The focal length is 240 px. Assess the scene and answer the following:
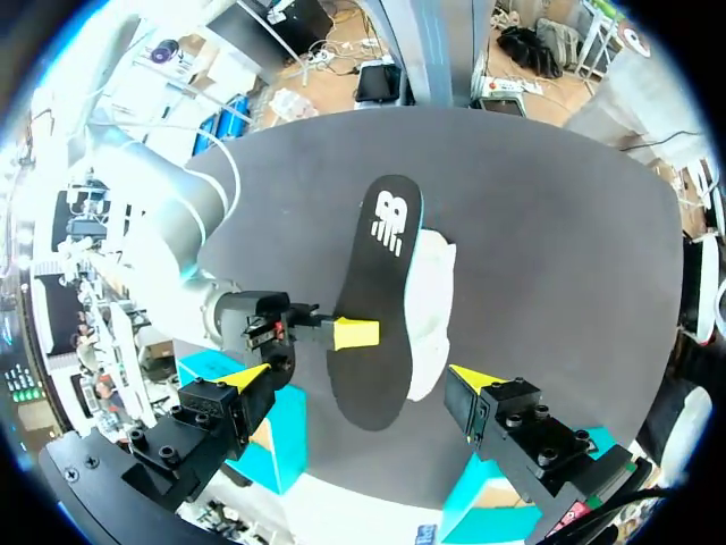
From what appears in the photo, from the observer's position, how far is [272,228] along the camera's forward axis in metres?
0.517

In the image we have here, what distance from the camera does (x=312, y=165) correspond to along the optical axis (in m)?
0.476

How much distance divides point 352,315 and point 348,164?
0.349 m

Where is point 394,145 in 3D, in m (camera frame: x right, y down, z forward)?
(0.066, -0.259, 0.416)

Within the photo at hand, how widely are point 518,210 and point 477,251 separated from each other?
11.4 cm

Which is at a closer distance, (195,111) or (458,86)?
(458,86)

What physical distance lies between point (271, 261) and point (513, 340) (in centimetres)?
52.7

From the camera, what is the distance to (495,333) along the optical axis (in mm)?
371

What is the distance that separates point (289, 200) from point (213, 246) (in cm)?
29.5

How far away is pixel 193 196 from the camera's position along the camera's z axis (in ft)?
0.839

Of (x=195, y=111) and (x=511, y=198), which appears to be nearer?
(x=511, y=198)

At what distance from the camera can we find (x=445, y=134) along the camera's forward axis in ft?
1.252

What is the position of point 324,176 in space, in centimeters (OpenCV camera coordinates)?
(-7.5, -21.3, 46.8)

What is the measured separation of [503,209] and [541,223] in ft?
0.266

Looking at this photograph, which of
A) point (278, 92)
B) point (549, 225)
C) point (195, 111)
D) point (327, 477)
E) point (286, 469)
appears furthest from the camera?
point (195, 111)

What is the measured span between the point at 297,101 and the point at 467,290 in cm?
145.3

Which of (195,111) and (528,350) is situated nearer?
(528,350)

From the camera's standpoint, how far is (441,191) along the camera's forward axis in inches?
15.50

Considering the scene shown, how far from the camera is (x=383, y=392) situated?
0.216 meters

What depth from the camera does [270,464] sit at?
20.17 inches

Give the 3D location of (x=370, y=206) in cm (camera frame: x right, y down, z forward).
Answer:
(0.9, -6.8, 22.0)

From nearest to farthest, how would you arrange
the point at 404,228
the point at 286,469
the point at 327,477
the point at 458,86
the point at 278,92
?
1. the point at 404,228
2. the point at 286,469
3. the point at 327,477
4. the point at 458,86
5. the point at 278,92

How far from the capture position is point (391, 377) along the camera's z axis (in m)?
0.213
